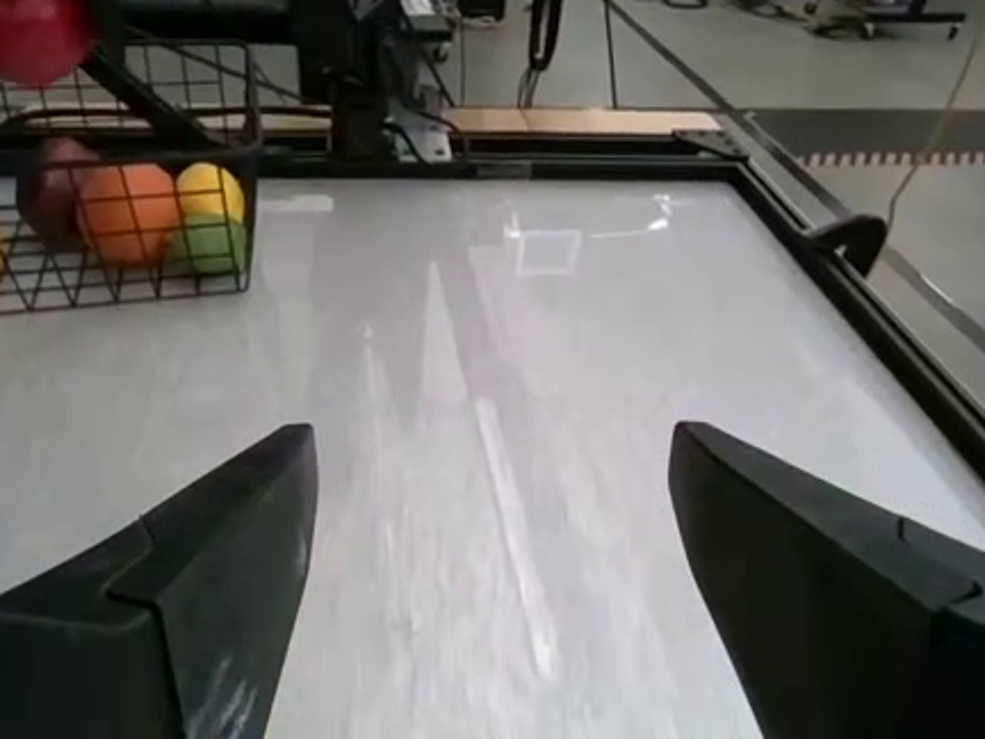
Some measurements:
Question: How far is the red tomato displaced sideways from the gripper fingers (millimetres)?
Answer: Left 202 mm.

Question: In image space from the wrist cam, does the gripper go up or down toward the red tomato?
Answer: Up.

Question: How deep is the red tomato relative to the fingertips, in the gripper's pointing direction (millimetres)?
Answer: 275 mm.

